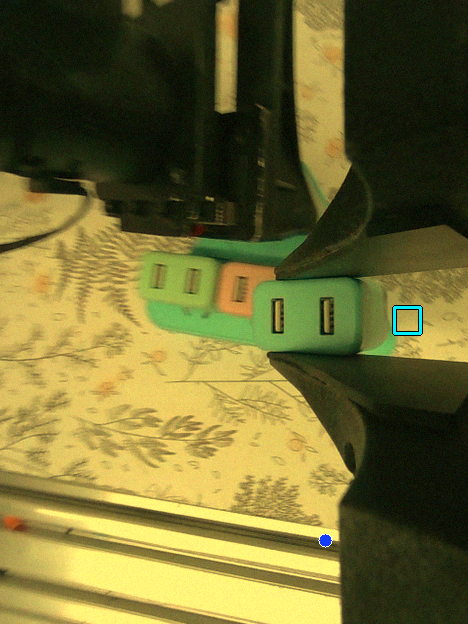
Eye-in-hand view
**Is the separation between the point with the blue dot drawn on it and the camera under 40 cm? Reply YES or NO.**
YES

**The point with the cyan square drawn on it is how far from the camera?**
About 24.9 cm

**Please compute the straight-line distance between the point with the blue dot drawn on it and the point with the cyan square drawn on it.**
About 14.5 cm

